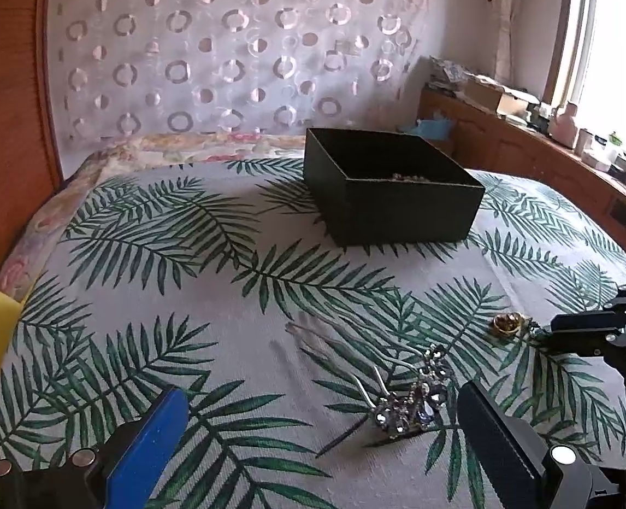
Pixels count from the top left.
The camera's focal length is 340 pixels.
Out of the patterned curtain at pixel (x=242, y=40) and the black open box at pixel (x=393, y=190), closest to the camera is the black open box.
Depth comparison of pixel (x=451, y=118) and the silver-purple hair comb at pixel (x=409, y=403): the farther is pixel (x=451, y=118).
Relative to the camera, pixel (x=215, y=348) sits at a depth of 173 millimetres.
The depth of pixel (x=549, y=103) is 1518 millimetres.
Of pixel (x=62, y=435) and pixel (x=181, y=289), the shallower in depth is pixel (x=62, y=435).
The z-distance from the camera to pixel (x=124, y=230) is 257 millimetres.
Along the camera's viewing axis, pixel (x=402, y=337) is 191 millimetres out.
Pixel (x=215, y=348) and the black open box at pixel (x=393, y=190) sit about 160 millimetres from each other.
